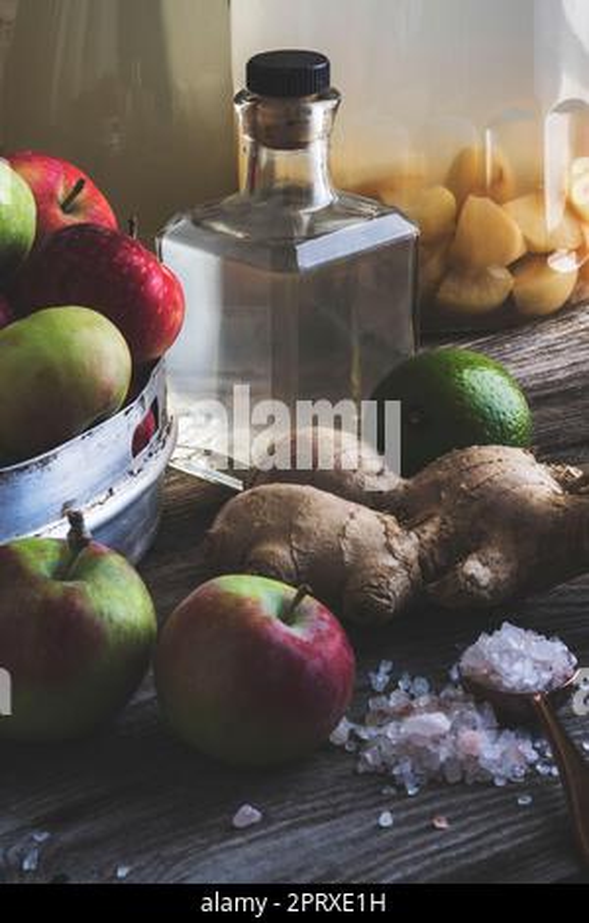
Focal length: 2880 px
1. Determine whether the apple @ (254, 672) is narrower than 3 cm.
No.
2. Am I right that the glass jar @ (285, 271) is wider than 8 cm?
Yes.
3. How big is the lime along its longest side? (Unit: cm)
6.1 cm.
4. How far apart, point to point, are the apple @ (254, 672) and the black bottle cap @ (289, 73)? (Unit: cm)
28.2 cm.
